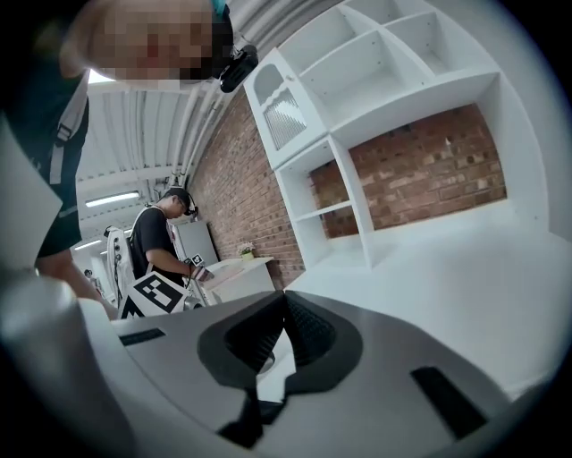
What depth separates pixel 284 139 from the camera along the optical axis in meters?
0.51

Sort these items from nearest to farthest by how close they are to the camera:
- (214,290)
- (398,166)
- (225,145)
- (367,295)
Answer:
(367,295), (398,166), (214,290), (225,145)

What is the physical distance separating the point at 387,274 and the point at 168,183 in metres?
3.97

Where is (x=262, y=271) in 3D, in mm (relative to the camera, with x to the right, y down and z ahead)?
(-208, 369, 1104)

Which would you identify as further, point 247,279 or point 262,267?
point 262,267

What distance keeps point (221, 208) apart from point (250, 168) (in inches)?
34.56

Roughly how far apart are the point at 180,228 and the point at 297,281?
220.5 cm

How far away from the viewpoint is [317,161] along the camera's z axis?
23.45 inches

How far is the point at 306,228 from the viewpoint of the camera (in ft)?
2.08

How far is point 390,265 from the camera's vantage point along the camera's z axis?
0.39m

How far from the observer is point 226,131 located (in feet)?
4.25

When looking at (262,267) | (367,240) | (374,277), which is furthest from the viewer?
(262,267)

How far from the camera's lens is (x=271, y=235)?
1204 millimetres

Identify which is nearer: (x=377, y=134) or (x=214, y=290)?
(x=377, y=134)

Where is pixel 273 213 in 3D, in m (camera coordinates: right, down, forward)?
(-0.116, -0.123, 1.122)

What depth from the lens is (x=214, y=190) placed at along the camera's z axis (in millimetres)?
1803

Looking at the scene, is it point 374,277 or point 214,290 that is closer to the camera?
point 374,277

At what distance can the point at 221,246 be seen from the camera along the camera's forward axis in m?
2.11

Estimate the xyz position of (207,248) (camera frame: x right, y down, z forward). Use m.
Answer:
(-1.372, 0.352, 2.138)

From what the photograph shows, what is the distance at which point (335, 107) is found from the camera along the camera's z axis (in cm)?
53.2

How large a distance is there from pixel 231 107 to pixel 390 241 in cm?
189.0

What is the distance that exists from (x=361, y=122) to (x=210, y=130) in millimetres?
2011

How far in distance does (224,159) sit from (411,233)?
181.7cm
